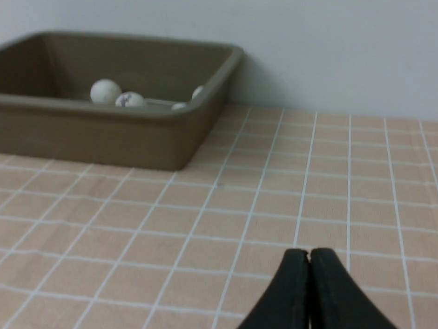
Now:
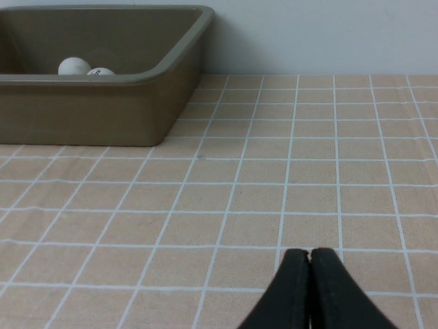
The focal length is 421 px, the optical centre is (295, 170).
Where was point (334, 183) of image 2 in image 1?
[345, 221]
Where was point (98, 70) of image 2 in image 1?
[129, 95]
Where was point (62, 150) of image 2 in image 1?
[89, 168]
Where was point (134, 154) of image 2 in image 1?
[158, 177]
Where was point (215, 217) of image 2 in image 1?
[231, 245]
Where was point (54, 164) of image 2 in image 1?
[81, 180]
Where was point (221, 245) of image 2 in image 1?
[235, 272]
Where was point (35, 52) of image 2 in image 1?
[71, 72]
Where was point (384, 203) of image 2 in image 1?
[392, 244]
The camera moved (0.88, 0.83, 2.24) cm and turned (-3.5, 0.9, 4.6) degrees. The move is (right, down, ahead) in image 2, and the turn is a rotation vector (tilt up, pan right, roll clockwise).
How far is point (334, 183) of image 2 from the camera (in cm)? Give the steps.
Match in image 1: (345, 221)
Lens distortion: small
Without the rotation = (345, 221) rotated by (3.5, -0.9, -4.6) degrees = (341, 191)
Shift in y = 191 − 183 = 8 px, too small to triangulate
Depth ≈ 38.3 cm
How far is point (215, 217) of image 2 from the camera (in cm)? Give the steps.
Match in image 1: (231, 245)
Lens distortion: small
Without the rotation = (231, 245) rotated by (3.5, -0.9, -4.6) degrees = (230, 224)
Shift in x = 230 − 215 = 15 px
Pixels from centre = 230 − 295 = -65 px
Depth = (focal length × move right − pixels from centre × move ahead) / shift = (421 × 0.88 − (-65) × 2.24) / 15 = (370.48 − (-145.6)) / 15 = 516.08 / 15 = 34.4 cm
